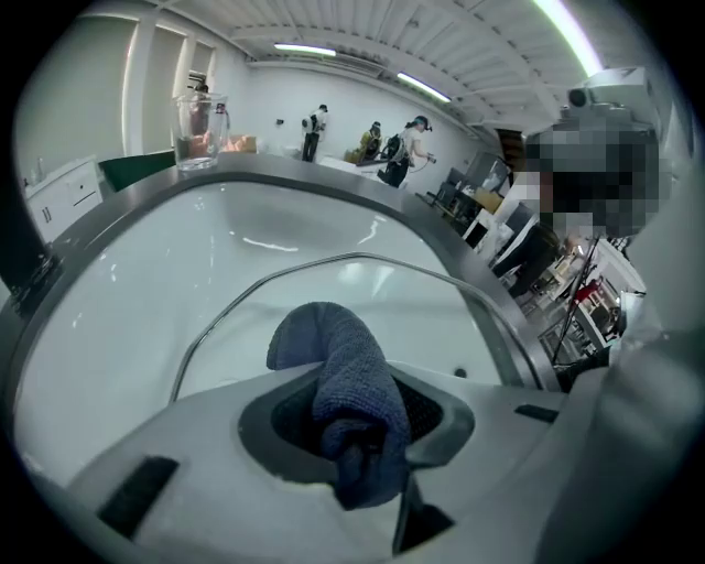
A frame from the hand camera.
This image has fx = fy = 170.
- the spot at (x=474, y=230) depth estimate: 90 inches
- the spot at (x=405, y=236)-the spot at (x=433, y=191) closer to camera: the spot at (x=405, y=236)
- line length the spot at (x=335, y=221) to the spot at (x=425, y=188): 226 inches
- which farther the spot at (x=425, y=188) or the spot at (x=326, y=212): the spot at (x=425, y=188)
